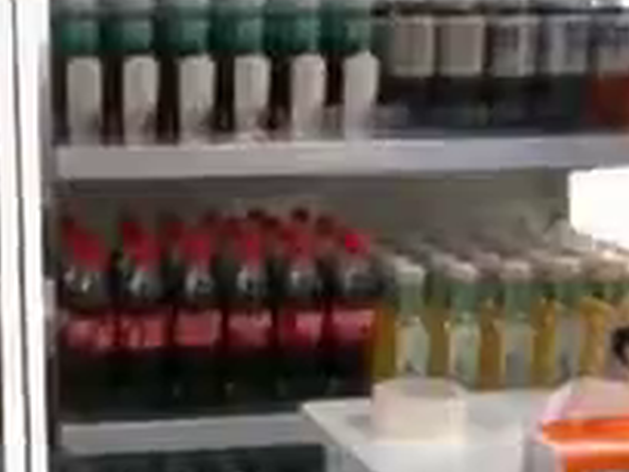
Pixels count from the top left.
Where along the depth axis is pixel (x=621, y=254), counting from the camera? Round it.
5 ft.

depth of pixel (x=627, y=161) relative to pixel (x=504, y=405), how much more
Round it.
1 ft.

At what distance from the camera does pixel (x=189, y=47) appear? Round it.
4 ft.

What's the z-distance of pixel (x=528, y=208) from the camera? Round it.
6 ft.

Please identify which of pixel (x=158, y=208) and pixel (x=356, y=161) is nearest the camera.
Pixel (x=356, y=161).

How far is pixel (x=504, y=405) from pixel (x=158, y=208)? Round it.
2 ft.

